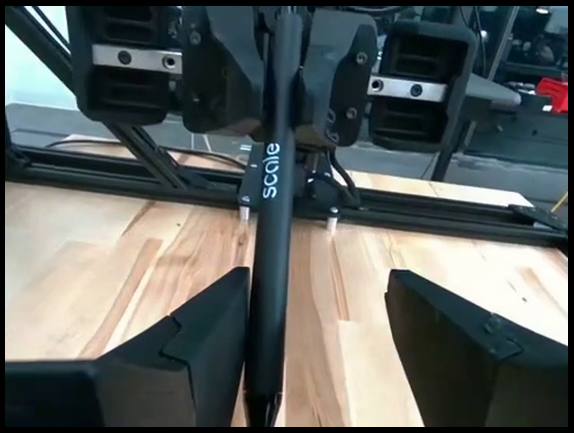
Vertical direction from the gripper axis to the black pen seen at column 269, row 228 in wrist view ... up
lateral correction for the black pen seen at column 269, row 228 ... left
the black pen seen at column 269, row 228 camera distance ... 11 cm
